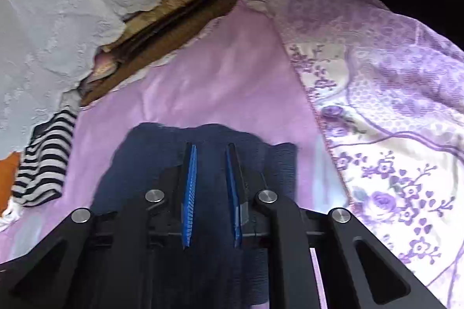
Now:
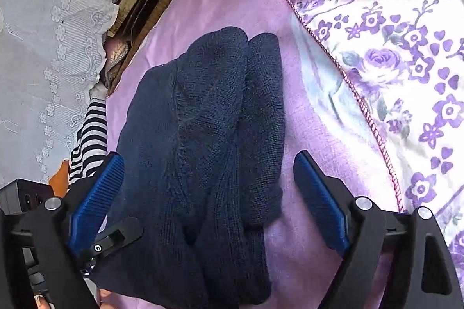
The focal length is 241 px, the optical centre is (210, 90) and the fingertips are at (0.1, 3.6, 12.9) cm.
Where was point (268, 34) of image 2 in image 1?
[291, 145]
